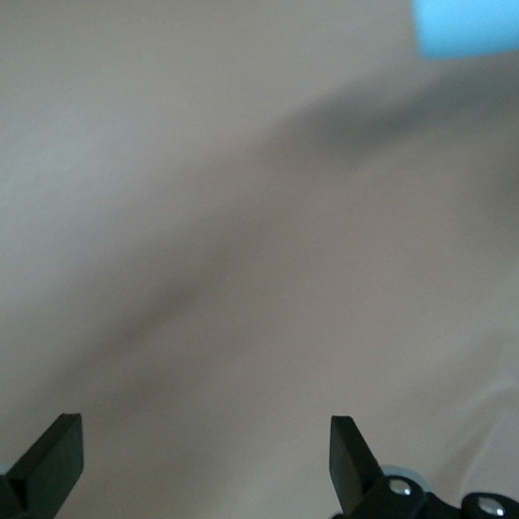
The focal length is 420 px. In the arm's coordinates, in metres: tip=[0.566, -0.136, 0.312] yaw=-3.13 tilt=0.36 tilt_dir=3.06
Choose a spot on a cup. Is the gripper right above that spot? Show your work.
Cup: at (492, 23)
Going straight down, the gripper lands at: (124, 290)
Gap right in the image: about 0.233 m
Gap up in the image: about 0.210 m
Image right, in the arm's axes = (cos(yaw), sin(yaw)) = (cos(-3.13), sin(-3.13)) = (-1.000, -0.012)
Image up, in the arm's axes = (-sin(yaw), cos(yaw)) = (0.012, -1.000)
Move = gap right * image right + gap up * image up = 0.233 * (-1.000, -0.012) + 0.210 * (0.012, -1.000) = (-0.230, -0.213) m
Goal = tip + move = (0.566, -0.136) + (-0.230, -0.213) = (0.336, -0.349) m
Length of the move = sqrt((-0.230)^2 + (-0.213)^2) = 0.313 m
Lined up (within 0.02 m)? 0.313 >= 0.02, so no
